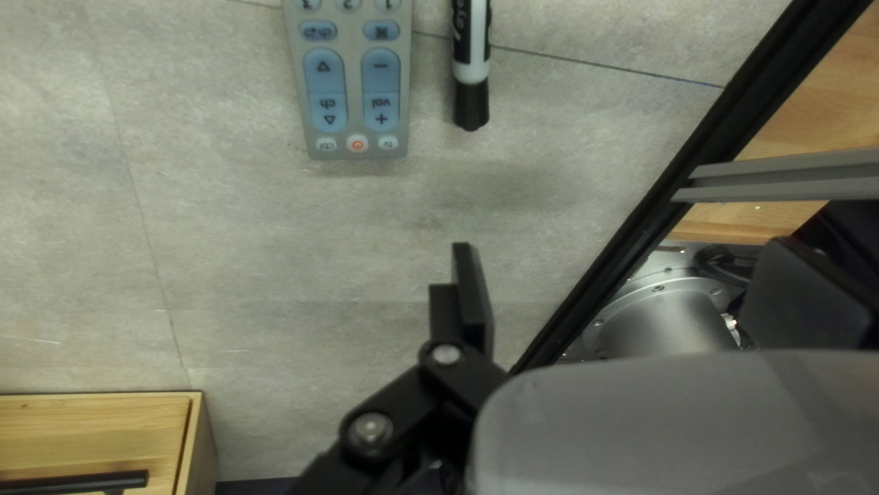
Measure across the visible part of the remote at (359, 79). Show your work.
Real size: about 4.6 cm
Edge pixels: (295, 79), (409, 79)
Size in pixels = 409 - 295 = 114 px
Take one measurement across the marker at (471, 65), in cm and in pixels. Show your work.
Real size: about 1.6 cm
Edge pixels: (453, 65), (489, 65)
Size in pixels = 489 - 453 = 36 px
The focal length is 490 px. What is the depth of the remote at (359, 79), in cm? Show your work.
Distance from the camera = focal length * real size / size in pixels = 490 * 4.6 / 114 = 19.8 cm
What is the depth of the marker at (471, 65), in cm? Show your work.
Distance from the camera = focal length * real size / size in pixels = 490 * 1.6 / 36 = 21.8 cm
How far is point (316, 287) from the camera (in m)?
0.342
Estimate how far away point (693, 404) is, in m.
0.074
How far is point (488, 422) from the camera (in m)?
0.076
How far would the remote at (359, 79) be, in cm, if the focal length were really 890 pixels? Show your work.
Distance from the camera = focal length * real size / size in pixels = 890 * 4.6 / 114 = 35.9 cm
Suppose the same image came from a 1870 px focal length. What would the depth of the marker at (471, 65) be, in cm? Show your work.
Distance from the camera = focal length * real size / size in pixels = 1870 * 1.6 / 36 = 83.1 cm
